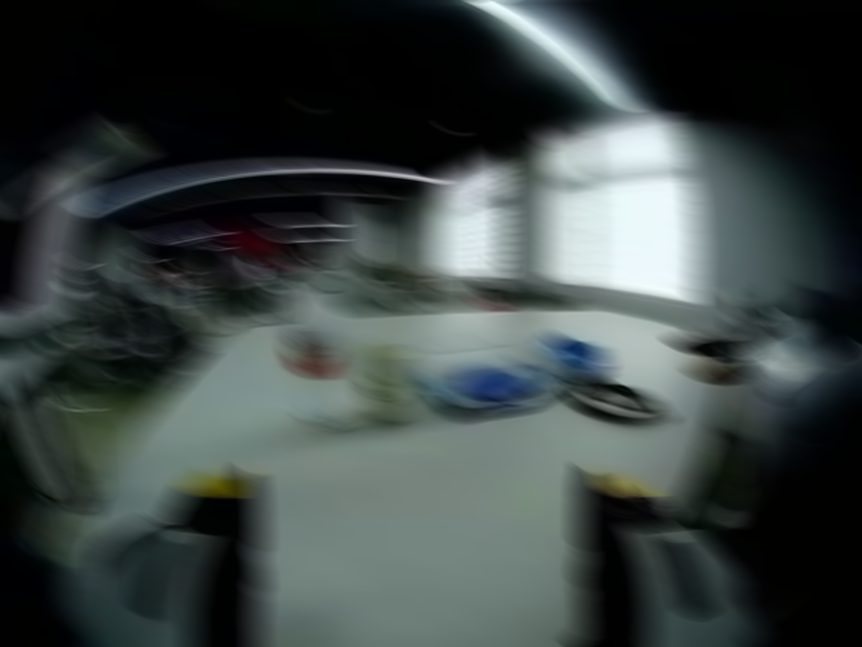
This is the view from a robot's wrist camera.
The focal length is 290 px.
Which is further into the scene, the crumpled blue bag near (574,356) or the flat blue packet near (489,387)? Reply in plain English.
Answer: Ranking the crumpled blue bag near (574,356) and the flat blue packet near (489,387) by depth, the farther comes out as the crumpled blue bag.
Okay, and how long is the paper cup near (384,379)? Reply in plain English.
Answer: Based on the photo, the length of the paper cup near (384,379) is estimated at 10.1cm.
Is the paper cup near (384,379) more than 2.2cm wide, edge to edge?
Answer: Yes
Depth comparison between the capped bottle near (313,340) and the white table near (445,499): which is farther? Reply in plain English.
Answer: Of the capped bottle near (313,340) and the white table near (445,499), the one with the larger depth is the capped bottle.
